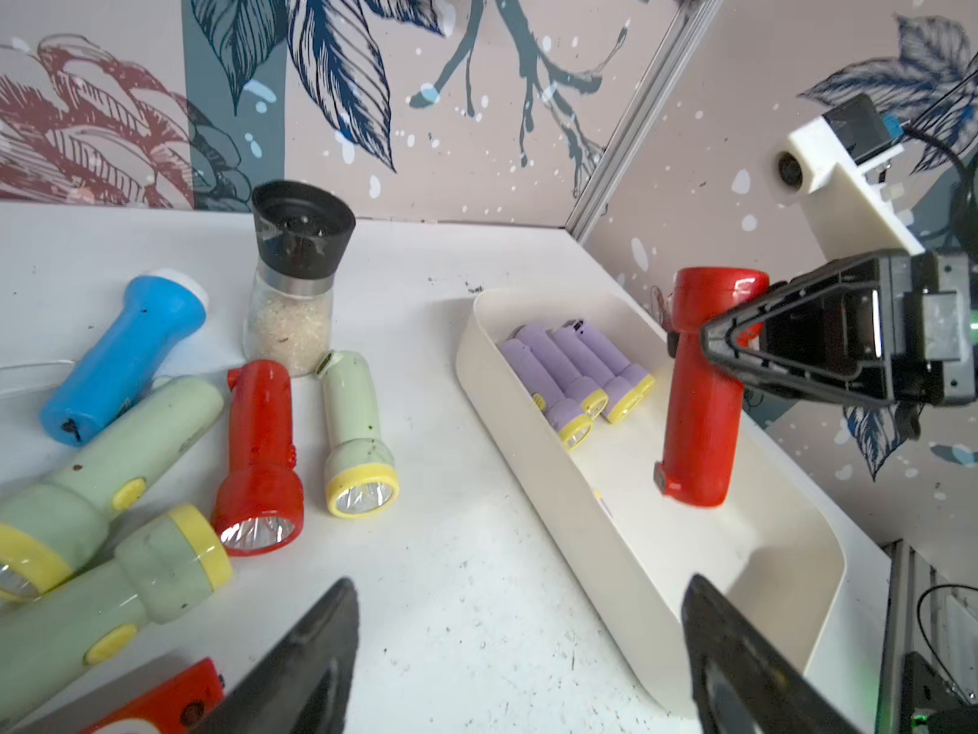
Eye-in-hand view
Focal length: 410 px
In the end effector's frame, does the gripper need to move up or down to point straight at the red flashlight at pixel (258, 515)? For pointing at the red flashlight at pixel (258, 515), the required vertical shift in the end effector's frame is down.
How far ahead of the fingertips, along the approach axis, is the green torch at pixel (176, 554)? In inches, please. 2.8 in more.
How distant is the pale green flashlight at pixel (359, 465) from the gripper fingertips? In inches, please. 7.7 in away.
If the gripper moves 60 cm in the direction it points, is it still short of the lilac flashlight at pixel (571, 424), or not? no
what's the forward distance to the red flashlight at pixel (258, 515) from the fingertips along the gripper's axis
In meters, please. I'd say 0.098 m.
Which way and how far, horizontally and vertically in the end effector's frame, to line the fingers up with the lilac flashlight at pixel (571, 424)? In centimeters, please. Move the gripper 4.9 cm right and 13.2 cm down.
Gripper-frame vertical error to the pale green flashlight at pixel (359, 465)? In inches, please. You'd move 3.4 in down.
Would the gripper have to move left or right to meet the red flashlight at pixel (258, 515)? Left, I think.
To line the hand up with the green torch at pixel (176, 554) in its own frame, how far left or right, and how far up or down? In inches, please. The in-plane displacement from the gripper axis to the green torch at pixel (176, 554) amounts to 6.3 in left and 3.0 in down.
